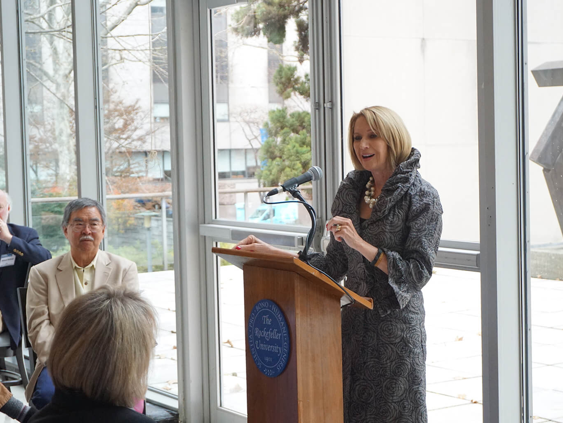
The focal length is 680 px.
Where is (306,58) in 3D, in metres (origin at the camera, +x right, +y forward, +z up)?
(0.13, 3.44, 0.77)

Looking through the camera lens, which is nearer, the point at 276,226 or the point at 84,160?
the point at 276,226

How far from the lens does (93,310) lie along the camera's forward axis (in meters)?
1.76

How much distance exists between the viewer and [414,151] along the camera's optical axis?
2512mm

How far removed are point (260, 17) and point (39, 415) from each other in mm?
2619

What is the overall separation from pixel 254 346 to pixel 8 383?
2.63 metres

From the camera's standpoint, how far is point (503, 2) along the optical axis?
2.54 m

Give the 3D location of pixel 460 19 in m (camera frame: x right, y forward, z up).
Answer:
(0.72, 2.72, 0.77)

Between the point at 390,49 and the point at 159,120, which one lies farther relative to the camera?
the point at 159,120

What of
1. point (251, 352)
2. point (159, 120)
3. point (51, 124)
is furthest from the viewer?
point (51, 124)

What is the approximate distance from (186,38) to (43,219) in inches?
98.6

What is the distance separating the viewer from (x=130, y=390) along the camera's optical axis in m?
1.72

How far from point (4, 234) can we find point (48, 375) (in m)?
1.42

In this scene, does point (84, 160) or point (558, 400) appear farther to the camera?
point (84, 160)

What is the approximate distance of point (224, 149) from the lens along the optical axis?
13.5 feet

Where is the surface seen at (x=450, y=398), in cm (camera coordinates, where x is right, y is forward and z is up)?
(71, 285, -78)

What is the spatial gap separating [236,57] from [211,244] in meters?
1.14

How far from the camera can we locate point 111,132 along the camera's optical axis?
506 cm

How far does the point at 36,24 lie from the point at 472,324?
461cm

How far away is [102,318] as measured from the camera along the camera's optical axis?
1738 millimetres

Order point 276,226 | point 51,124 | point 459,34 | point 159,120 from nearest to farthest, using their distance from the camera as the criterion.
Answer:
point 459,34 < point 276,226 < point 159,120 < point 51,124

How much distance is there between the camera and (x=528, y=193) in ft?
8.44

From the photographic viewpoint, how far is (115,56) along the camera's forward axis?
4981mm
